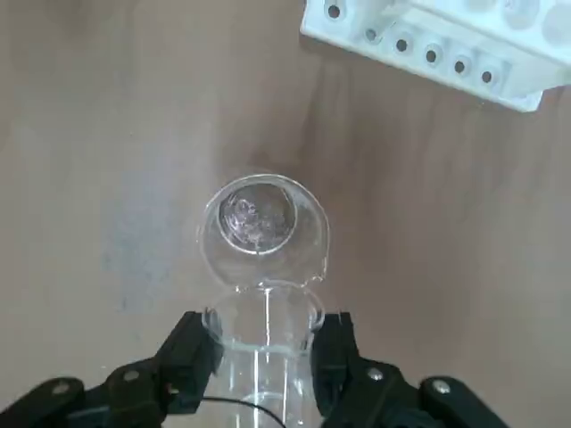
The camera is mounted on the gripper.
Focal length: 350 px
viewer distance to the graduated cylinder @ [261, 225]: 298 millimetres
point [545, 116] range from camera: 317 millimetres
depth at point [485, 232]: 330 millimetres
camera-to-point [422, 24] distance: 273 millimetres
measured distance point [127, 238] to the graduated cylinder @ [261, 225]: 113 millimetres
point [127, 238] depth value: 287 millimetres
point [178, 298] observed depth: 301 millimetres
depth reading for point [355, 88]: 290 millimetres
